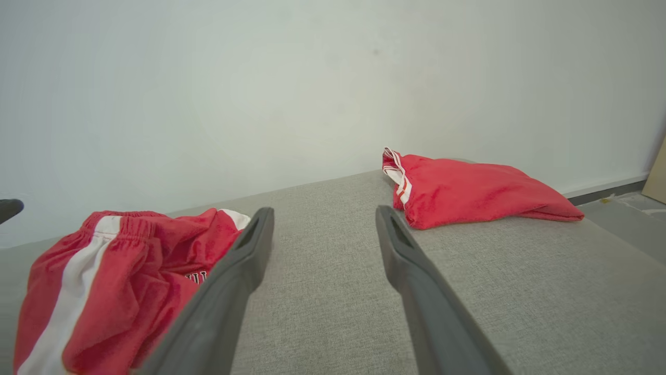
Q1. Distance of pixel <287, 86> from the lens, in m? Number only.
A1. 0.552

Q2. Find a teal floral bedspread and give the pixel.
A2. Not in view.

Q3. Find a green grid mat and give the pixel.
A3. Green grid mat not found.

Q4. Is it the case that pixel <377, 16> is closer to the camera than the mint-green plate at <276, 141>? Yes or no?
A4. Mint-green plate not found.

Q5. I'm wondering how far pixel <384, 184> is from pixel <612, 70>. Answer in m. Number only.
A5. 0.735

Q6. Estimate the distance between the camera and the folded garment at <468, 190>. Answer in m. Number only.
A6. 0.313

